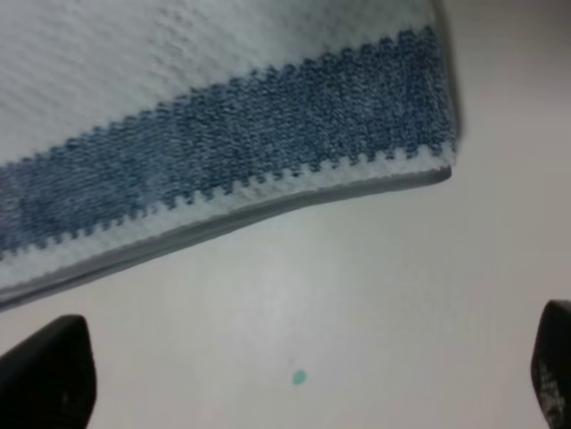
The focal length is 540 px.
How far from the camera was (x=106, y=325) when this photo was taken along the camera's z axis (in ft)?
0.96

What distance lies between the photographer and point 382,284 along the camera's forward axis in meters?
0.25

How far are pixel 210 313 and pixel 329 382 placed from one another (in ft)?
0.23

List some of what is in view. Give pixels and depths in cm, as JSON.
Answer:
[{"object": "grey hem", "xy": [268, 210], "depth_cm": 26.1}]

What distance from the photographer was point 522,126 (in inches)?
9.09

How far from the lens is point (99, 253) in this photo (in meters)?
0.28

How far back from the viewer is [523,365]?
25.8 cm

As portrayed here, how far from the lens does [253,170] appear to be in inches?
9.97

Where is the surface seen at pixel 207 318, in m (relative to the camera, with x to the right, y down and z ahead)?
(-0.041, 0.054, 0.281)

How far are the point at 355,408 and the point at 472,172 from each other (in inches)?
5.14

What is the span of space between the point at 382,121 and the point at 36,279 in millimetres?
200

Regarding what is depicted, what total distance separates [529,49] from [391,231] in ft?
0.31

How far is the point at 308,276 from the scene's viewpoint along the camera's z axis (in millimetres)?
259

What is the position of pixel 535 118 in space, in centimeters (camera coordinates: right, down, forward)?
(10.5, -4.0, 22.9)

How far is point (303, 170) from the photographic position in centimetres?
24.9
